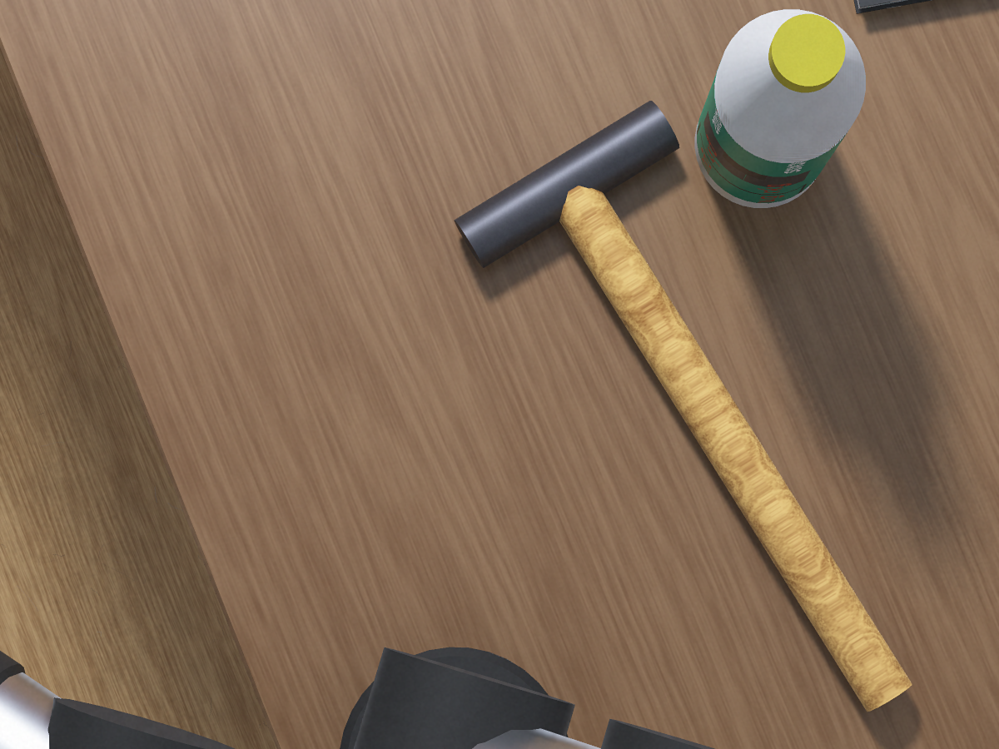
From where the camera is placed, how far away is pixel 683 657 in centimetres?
125.4

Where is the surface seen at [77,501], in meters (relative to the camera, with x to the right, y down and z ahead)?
(-0.321, 0.097, 2.016)

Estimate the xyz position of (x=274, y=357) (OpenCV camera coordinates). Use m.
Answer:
(-0.108, -0.008, 1.269)

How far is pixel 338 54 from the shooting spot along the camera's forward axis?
1283 millimetres

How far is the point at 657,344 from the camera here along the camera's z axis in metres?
1.244

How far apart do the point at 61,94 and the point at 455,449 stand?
25.8cm

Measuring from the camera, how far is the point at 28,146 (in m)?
2.044

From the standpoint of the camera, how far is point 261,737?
199.8 cm

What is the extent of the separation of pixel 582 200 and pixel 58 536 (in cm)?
87.5

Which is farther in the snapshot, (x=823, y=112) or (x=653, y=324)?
(x=653, y=324)

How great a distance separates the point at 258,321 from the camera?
1270 millimetres

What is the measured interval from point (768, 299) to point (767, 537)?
11.7cm

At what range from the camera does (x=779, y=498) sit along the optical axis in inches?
48.69

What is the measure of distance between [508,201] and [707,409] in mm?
135

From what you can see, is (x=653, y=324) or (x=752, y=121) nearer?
(x=752, y=121)

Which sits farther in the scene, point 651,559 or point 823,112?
point 651,559

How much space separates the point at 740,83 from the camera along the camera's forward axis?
1120 millimetres
